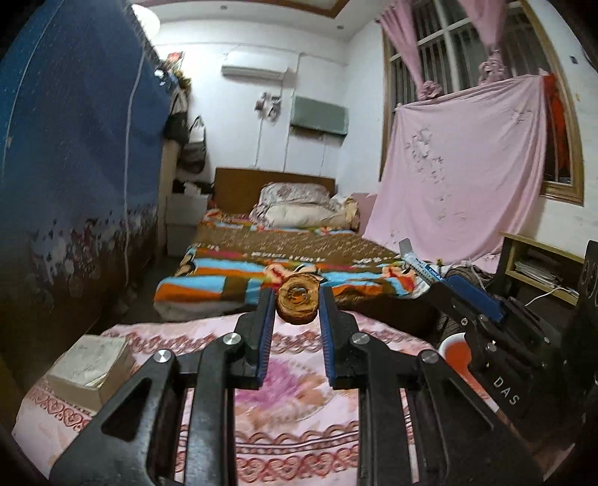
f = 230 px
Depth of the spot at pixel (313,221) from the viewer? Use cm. 206 centimeters
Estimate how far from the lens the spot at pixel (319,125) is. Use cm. 244 centimeters
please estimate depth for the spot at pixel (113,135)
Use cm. 70 centimeters
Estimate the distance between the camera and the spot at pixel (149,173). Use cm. 125 centimeters
